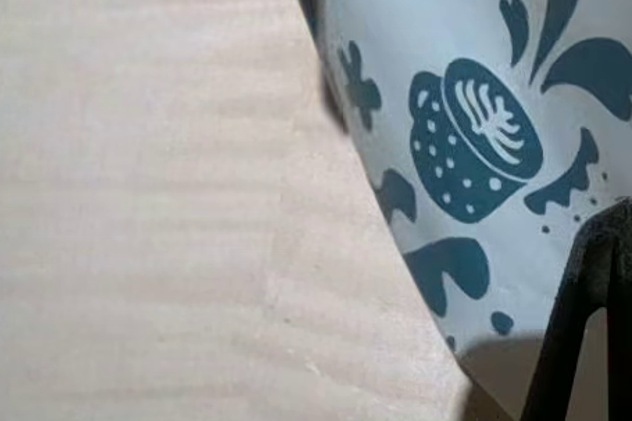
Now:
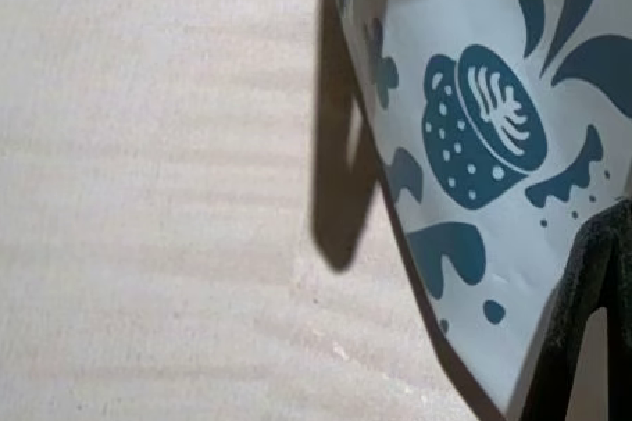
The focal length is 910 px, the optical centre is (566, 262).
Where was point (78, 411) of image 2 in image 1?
out of view
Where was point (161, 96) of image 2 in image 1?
[136, 129]
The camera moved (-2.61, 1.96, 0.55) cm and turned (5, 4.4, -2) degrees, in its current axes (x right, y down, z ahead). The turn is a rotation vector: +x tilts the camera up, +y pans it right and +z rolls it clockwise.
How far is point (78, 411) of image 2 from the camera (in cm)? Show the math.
Match in image 1: out of view, so can't triangulate
Depth ≈ 17.9 cm
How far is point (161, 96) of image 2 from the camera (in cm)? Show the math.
Match in image 1: (136, 129)
Lens distortion: small
With the camera's turn undone = (136, 129) rotated by (-5, -4.4, 2) degrees = (56, 189)
Parallax in x = 56 − 161 = -105 px
Pixels from centre = 56 − 566 = -510 px
Depth = (focal length × move right − pixels from centre × move ahead) ÷ parallax = (910 × (-2.61) − (-510) × 0.55) ÷ (-105) = (-2375.1 − (-280.5)) ÷ (-105) = -2094.6 ÷ (-105) = 19.9 cm
